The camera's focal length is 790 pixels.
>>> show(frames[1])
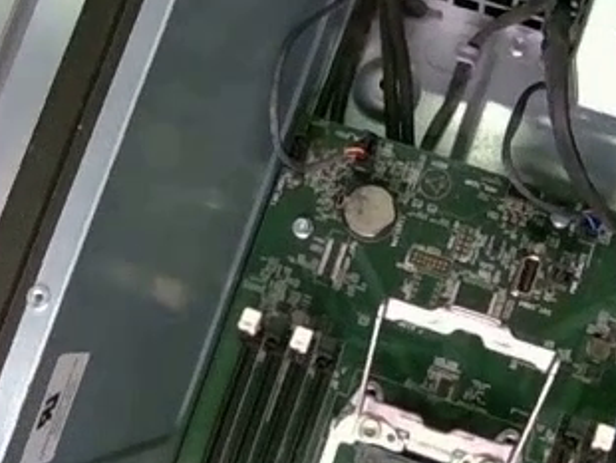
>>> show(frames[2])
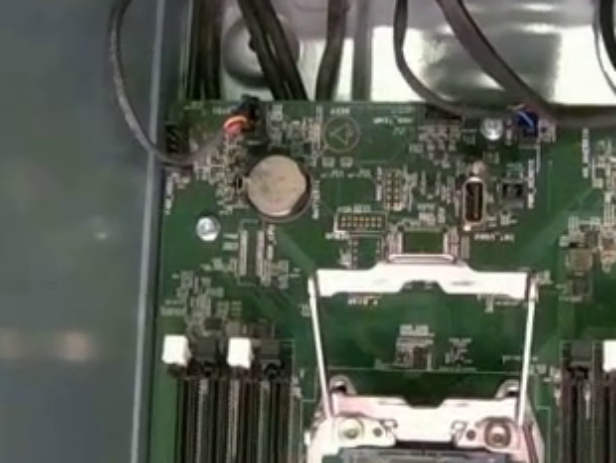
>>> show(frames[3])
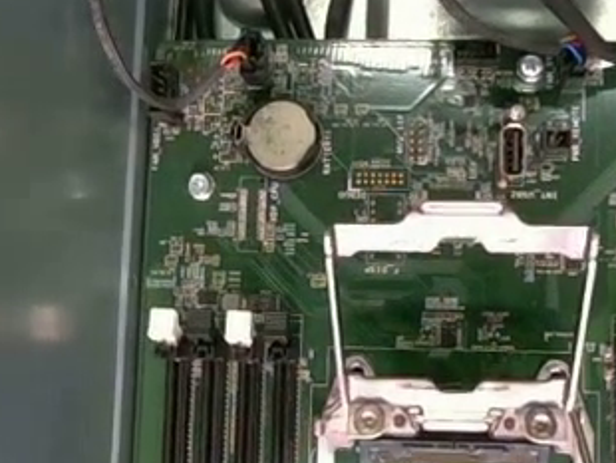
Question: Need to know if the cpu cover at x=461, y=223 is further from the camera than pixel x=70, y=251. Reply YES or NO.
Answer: NO

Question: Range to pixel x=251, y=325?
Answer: roughly 210 millimetres

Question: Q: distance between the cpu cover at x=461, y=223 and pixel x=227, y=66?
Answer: roughly 82 millimetres

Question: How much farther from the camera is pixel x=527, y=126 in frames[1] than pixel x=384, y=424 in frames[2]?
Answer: 69 millimetres

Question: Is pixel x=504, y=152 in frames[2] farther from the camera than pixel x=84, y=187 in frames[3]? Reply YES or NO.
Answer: YES

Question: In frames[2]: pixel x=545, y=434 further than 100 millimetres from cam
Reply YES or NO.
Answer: YES

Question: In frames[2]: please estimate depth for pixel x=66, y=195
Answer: roughly 216 millimetres

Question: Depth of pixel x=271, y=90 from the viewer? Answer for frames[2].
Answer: roughly 286 millimetres

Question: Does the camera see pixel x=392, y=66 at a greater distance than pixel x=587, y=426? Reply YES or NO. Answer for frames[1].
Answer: YES

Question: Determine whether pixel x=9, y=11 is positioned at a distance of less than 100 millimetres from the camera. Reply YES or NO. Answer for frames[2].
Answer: NO

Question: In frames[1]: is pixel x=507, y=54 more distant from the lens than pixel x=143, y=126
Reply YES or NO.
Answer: YES

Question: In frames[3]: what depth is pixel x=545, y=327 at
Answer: roughly 213 millimetres

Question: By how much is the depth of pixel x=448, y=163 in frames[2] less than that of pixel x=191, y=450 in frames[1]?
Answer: 52 millimetres

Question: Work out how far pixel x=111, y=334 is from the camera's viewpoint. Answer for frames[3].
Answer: roughly 222 millimetres

